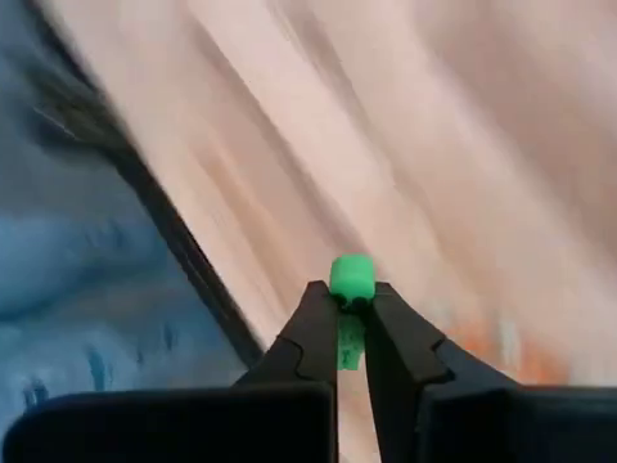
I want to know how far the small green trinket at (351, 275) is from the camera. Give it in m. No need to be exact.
Approx. 0.10 meters
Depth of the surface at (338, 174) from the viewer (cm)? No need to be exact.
Approx. 24 centimeters
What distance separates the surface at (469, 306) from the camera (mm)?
Approx. 214 millimeters
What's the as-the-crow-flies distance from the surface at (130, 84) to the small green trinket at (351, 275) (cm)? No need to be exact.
Approx. 28 centimeters
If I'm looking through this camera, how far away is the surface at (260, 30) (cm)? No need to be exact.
Approx. 26 centimeters
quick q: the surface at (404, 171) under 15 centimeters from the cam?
No
